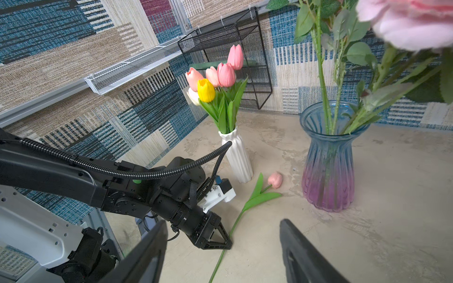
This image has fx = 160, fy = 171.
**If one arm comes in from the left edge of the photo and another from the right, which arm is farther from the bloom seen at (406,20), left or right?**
left

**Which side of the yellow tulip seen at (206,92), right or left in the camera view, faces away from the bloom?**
left

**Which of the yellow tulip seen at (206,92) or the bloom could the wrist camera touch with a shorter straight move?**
the bloom

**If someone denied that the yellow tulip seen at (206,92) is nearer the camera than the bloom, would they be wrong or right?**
right

